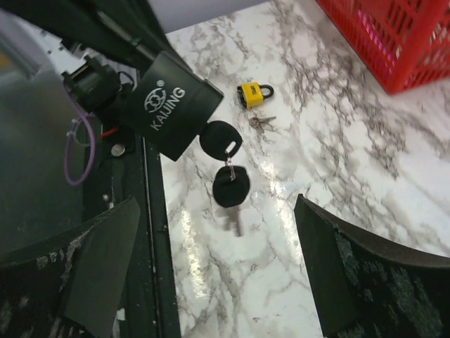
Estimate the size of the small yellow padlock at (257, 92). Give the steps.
Physical size: about 7.1 cm
Endpoints: (240, 98), (273, 88)
Apparent size = sqrt((273 - 240)^2 + (98 - 88)^2) = 34 px
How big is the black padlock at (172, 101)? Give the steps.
Physical size: about 5.2 cm
Endpoints: (147, 138), (193, 74)
Apparent size = sqrt((193 - 147)^2 + (138 - 74)^2) = 79 px
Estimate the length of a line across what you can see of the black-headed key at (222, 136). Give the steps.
Physical size: about 2.7 cm
Endpoints: (209, 156), (230, 125)
Apparent size = sqrt((230 - 209)^2 + (156 - 125)^2) = 37 px
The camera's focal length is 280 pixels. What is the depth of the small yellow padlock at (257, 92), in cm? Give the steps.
Depth = focal length * physical size / apparent size = 280 * 7.1 / 34 = 58.5 cm
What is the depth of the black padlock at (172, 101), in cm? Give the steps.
Depth = focal length * physical size / apparent size = 280 * 5.2 / 79 = 18.4 cm
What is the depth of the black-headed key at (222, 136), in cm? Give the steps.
Depth = focal length * physical size / apparent size = 280 * 2.7 / 37 = 20.4 cm
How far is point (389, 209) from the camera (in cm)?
41.5
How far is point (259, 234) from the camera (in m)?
0.433
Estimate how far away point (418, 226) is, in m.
0.397
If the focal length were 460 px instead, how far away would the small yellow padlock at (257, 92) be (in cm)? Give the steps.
Depth = focal length * physical size / apparent size = 460 * 7.1 / 34 = 96.1 cm
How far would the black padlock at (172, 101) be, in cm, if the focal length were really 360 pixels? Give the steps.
Depth = focal length * physical size / apparent size = 360 * 5.2 / 79 = 23.7 cm
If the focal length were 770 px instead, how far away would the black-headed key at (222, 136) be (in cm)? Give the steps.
Depth = focal length * physical size / apparent size = 770 * 2.7 / 37 = 56.2 cm
